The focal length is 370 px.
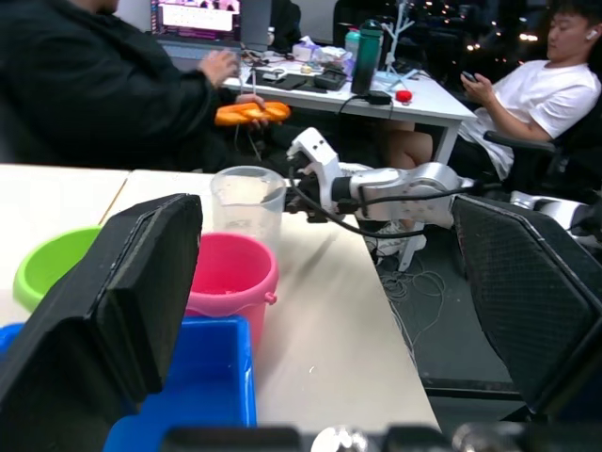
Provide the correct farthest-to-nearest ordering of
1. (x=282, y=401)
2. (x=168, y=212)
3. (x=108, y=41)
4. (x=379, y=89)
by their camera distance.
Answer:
(x=379, y=89)
(x=108, y=41)
(x=282, y=401)
(x=168, y=212)

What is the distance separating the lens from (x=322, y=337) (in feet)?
1.301

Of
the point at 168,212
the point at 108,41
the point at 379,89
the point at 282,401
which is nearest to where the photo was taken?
the point at 168,212

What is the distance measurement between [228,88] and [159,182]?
49.7 centimetres

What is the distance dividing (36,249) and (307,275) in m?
0.292

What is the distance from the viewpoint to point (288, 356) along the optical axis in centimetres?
37.1

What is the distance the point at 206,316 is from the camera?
11.56 inches

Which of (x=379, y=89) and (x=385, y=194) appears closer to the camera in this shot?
(x=385, y=194)

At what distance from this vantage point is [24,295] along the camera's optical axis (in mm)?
278

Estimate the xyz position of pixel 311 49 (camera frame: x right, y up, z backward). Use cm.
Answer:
(3.2, 61.9, -128.0)

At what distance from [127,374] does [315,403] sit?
30.2 centimetres

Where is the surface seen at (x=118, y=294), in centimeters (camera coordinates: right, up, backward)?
(-2.9, -1.1, -5.8)

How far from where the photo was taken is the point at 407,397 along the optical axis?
347 mm

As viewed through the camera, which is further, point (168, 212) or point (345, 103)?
point (345, 103)

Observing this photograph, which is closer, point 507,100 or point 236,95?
point 236,95

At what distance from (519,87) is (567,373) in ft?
5.571

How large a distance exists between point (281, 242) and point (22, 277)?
0.308m

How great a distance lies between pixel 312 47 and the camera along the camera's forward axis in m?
1.283

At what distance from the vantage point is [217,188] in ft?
1.480

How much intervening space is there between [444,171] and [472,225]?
1.092ft

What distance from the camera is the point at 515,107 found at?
142.6 cm

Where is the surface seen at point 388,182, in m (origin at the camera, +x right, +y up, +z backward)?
(0.096, 0.049, -0.416)

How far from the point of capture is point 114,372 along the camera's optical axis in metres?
0.062
